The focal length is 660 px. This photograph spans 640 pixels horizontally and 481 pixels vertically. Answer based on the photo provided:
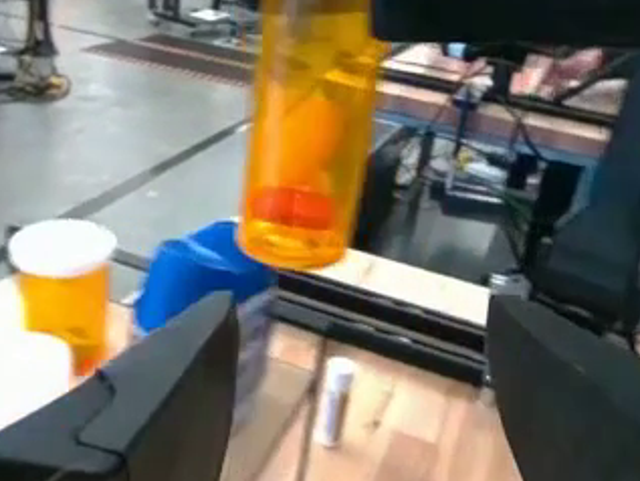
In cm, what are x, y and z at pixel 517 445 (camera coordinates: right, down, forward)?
(2.9, 3.0, 9.7)

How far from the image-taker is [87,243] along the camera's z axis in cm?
31.7

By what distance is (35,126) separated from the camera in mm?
3448

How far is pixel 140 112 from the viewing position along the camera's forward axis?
3862 millimetres

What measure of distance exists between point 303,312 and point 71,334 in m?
0.352

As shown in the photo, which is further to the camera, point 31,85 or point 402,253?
point 31,85

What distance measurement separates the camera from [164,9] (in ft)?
17.996

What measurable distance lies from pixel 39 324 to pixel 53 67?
4271mm

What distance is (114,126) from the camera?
11.789ft

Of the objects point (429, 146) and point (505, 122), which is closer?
point (505, 122)

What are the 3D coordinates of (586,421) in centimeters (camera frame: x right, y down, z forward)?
(3.1, 2.1, 7.8)

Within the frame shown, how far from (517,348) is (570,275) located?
1.587ft

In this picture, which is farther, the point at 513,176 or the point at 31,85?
the point at 31,85

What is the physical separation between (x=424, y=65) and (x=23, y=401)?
5.594 feet

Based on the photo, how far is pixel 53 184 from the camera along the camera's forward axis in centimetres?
284.1

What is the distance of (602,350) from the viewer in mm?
85

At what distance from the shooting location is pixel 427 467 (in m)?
0.509
